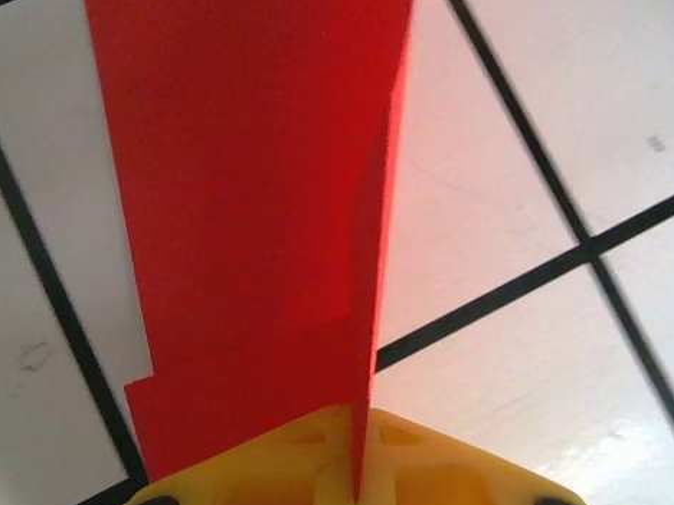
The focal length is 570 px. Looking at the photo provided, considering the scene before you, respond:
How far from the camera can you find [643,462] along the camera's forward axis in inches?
4.53

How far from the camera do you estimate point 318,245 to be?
0.367 ft

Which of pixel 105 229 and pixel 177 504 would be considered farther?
pixel 105 229

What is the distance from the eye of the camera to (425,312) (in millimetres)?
114

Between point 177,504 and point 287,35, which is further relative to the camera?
point 287,35

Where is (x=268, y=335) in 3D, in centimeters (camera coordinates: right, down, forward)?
(-1.3, 1.6, 11.0)

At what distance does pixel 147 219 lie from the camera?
0.11 metres

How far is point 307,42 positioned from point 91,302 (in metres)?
0.07

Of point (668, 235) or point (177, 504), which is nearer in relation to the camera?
point (177, 504)

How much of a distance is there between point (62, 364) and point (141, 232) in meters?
0.03

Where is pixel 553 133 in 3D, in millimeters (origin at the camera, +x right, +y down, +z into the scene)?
(46, -25, 119)

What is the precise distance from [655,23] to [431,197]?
65 mm

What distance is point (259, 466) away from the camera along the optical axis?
2.85 inches

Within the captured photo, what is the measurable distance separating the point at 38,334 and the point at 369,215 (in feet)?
0.22

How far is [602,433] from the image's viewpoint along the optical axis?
0.377 ft

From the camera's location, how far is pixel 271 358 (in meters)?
0.11

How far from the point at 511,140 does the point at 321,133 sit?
4.0cm

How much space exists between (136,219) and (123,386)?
3.2cm

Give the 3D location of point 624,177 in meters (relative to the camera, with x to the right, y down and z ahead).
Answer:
(0.061, -0.016, 0.119)

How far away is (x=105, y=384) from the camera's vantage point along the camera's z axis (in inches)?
4.30

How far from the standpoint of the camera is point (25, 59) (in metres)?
0.11
